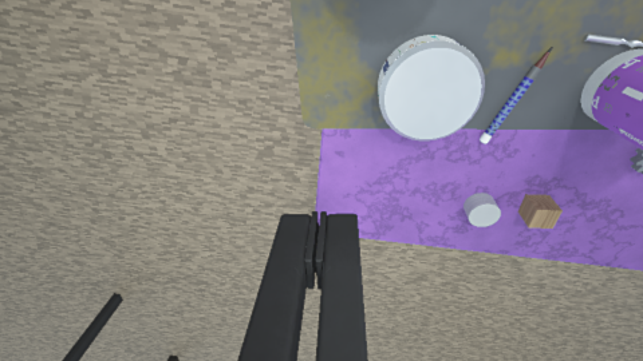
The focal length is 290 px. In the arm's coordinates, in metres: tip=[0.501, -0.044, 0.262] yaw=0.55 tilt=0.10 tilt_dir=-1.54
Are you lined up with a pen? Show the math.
Pen: at (515, 98)
Spot straight below the gripper: (342, 83)
Gap right in the picture ≈ 0.156 m
Gap up in the picture ≈ -0.010 m
Picture right, in the arm's axes = (cos(yaw), sin(yaw)) = (cos(0.55), sin(0.55)) = (0.853, 0.523)
Picture up, in the arm's axes = (-sin(yaw), cos(yaw)) = (-0.523, 0.853)
Move = gap right × picture right + gap up × picture up = 0.156 × (0.853, 0.523) + (-0.010) × (-0.523, 0.853) = (0.138, 0.073) m
Target = tip + move = (0.501, -0.044) + (0.138, 0.073) = (0.639, 0.029) m
Length of the move = √(0.138² + 0.073²) = 0.156 m
Lined up (within 0.02 m)? 0.156 ≥ 0.02, so no
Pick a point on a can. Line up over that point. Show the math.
Can: at (430, 87)
Spot straight below the gripper: (342, 83)
Gap right in the picture ≈ 0.073 m
Gap up in the picture ≈ 0.008 m
Picture right, in the arm's axes = (cos(yaw), sin(yaw)) = (cos(0.55), sin(0.55)) = (0.853, 0.523)
Picture up, in the arm's axes = (-sin(yaw), cos(yaw)) = (-0.523, 0.853)
Move = gap right × picture right + gap up × picture up = 0.073 × (0.853, 0.523) + 0.008 × (-0.523, 0.853) = (0.058, 0.045) m
Target = tip + move = (0.501, -0.044) + (0.058, 0.045) = (0.559, 0.001) m
Length of the move = √(0.058² + 0.045²) = 0.073 m
Lined up before the move (within 0.02 m)? 0.073 ≥ 0.02, so no
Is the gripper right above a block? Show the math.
Block: at (539, 211)
Spot straight below the gripper: (342, 83)
Gap right in the picture ≈ 0.209 m
Gap up in the picture ≈ -0.128 m
Picture right, in the arm's axes = (cos(yaw), sin(yaw)) = (cos(0.55), sin(0.55)) = (0.853, 0.523)
Picture up, in the arm's axes = (-sin(yaw), cos(yaw)) = (-0.523, 0.853)
Move = gap right × picture right + gap up × picture up = 0.209 × (0.853, 0.523) + (-0.128) × (-0.523, 0.853) = (0.245, 0.000) m
Target = tip + move = (0.501, -0.044) + (0.245, 0.000) = (0.746, -0.044) m
Length of the move = √(0.245² + 0.000²) = 0.245 m
Lined up (within 0.02 m)? 0.245 ≥ 0.02, so no
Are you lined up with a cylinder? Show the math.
Cylinder: at (481, 210)
Spot straight below the gripper: (342, 83)
Gap right in the picture ≈ 0.152 m
Gap up in the picture ≈ -0.133 m
Picture right, in the arm's axes = (cos(yaw), sin(yaw)) = (cos(0.55), sin(0.55)) = (0.853, 0.523)
Picture up, in the arm's axes = (-sin(yaw), cos(yaw)) = (-0.523, 0.853)
Move = gap right × picture right + gap up × picture up = 0.152 × (0.853, 0.523) + (-0.133) × (-0.523, 0.853) = (0.199, -0.034) m
Target = tip + move = (0.501, -0.044) + (0.199, -0.034) = (0.700, -0.078) m
Length of the move = √(0.199² + (-0.034)²) = 0.202 m
Lined up (within 0.02 m)? 0.202 ≥ 0.02, so no
